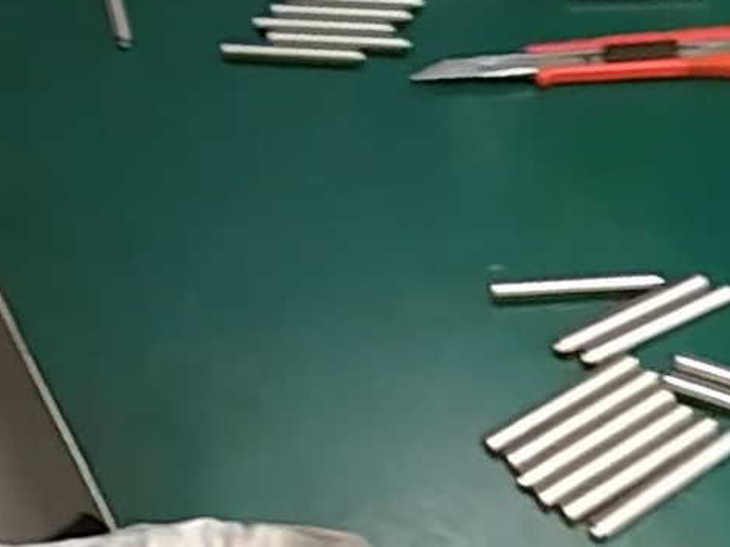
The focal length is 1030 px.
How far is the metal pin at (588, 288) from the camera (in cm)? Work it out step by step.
Endpoints: (488, 292), (665, 281)
Real size ≈ 6.3 cm
Size in pixels = √((665 - 488)² + (292 - 281)²) = 177 px
Depth = focal length × real size / size in pixels = 1030 × 6.3 / 177 = 36.7 cm
